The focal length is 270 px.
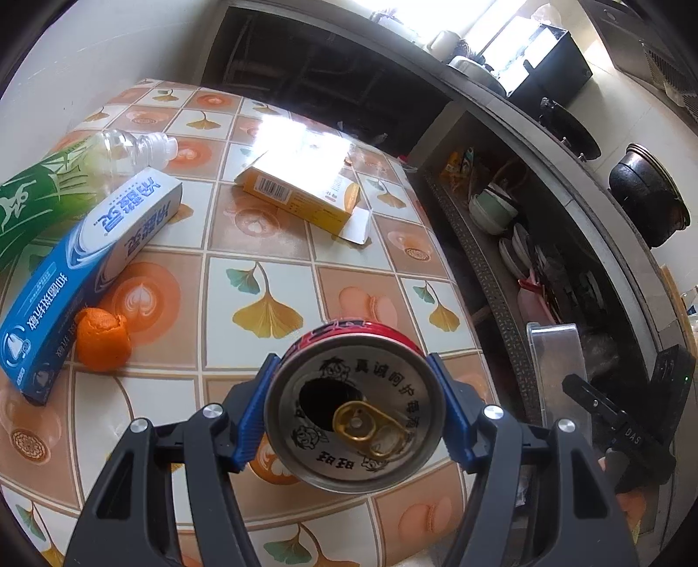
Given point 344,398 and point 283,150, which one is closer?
point 344,398

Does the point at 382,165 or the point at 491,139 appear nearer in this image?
the point at 382,165

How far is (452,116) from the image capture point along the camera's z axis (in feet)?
2.683

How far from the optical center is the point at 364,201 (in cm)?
34.9

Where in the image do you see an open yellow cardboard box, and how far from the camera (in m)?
(305, 192), 0.248 m

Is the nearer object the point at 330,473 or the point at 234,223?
the point at 330,473

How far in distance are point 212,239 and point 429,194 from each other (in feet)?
3.572

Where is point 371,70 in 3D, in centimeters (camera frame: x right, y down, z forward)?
(10.7, -108.7, 96.2)

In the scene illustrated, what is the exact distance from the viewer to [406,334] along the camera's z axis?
251mm

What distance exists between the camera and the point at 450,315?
0.987 ft

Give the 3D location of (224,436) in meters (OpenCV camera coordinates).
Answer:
(-0.037, 0.042, 0.065)

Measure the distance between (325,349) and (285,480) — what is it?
0.112m

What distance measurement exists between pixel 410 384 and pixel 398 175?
0.452 meters

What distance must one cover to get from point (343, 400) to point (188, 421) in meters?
0.052

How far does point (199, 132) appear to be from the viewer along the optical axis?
270 mm

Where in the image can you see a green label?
[66, 192]

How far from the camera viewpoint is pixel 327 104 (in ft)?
3.695

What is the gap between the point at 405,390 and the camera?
0.086 m

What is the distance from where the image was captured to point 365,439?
81 millimetres
